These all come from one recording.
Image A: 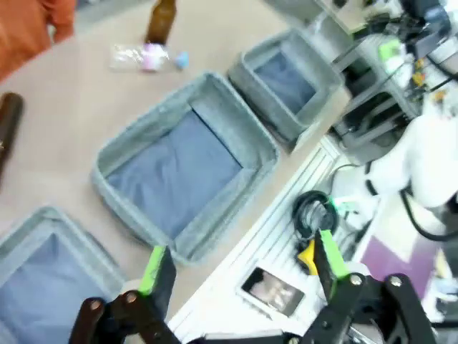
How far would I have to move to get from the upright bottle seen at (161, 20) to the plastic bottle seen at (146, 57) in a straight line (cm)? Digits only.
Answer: 9
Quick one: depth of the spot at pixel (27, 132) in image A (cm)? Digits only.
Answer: 38
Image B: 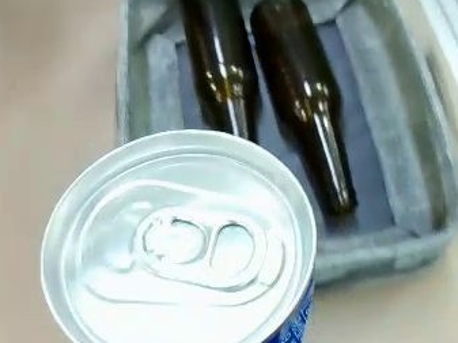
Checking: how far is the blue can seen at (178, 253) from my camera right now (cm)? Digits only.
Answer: 10
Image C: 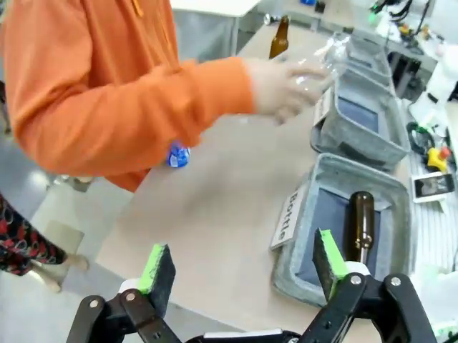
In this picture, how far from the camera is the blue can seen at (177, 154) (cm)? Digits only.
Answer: 51
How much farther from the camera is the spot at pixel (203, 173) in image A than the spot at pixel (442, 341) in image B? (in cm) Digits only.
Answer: 17
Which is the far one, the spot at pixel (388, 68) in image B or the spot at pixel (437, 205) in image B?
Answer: spot at pixel (388, 68) in image B
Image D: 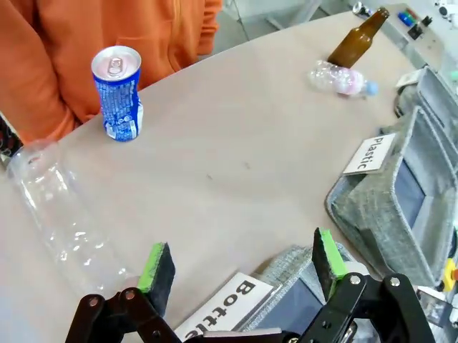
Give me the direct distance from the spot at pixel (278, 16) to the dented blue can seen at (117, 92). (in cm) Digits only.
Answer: 231
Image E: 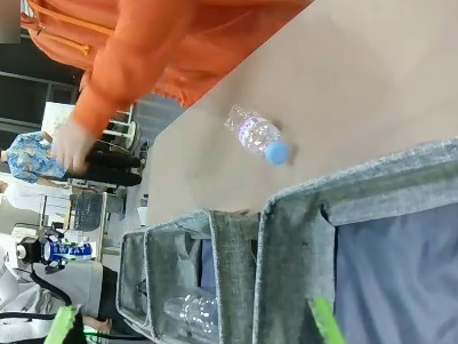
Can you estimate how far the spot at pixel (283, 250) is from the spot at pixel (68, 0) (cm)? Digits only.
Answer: 65
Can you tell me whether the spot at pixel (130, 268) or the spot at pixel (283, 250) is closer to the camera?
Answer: spot at pixel (283, 250)
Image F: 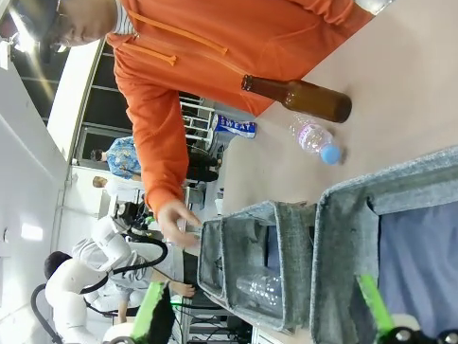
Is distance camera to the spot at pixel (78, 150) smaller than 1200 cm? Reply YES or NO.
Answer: YES
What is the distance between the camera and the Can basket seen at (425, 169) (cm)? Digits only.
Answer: 30
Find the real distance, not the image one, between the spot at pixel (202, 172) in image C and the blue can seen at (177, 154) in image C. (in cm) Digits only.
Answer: 7
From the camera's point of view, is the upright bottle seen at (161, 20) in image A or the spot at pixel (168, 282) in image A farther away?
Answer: upright bottle seen at (161, 20) in image A
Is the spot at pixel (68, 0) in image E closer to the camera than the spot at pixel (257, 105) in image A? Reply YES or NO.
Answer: NO
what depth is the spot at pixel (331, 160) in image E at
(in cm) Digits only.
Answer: 51
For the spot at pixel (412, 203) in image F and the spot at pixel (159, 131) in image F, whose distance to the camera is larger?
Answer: spot at pixel (159, 131) in image F
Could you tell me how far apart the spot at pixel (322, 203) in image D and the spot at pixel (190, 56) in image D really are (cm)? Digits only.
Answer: 35
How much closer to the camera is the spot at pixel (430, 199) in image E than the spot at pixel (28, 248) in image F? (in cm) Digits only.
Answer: 368
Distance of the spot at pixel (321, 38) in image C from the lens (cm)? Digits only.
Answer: 100
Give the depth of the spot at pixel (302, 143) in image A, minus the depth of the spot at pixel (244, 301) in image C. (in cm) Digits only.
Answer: 21
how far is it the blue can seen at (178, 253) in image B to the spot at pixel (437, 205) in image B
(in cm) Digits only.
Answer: 29
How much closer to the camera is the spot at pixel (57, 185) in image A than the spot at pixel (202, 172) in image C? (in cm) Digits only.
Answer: 16
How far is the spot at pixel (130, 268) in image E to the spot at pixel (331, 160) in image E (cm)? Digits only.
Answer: 76
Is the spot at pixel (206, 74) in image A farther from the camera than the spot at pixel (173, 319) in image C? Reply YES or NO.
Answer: NO
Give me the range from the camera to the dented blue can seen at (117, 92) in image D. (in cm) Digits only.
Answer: 23
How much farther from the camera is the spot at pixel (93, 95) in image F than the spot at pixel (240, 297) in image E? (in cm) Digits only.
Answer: 537
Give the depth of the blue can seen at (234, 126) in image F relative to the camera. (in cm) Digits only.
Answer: 103
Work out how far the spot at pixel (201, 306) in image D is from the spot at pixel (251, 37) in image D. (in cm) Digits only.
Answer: 200
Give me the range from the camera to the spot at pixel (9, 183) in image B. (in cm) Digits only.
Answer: 43
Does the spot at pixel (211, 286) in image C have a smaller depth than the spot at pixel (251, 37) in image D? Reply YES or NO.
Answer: YES
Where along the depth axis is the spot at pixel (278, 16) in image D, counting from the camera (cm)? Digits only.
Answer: 201
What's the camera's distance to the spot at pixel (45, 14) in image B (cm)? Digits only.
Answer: 51
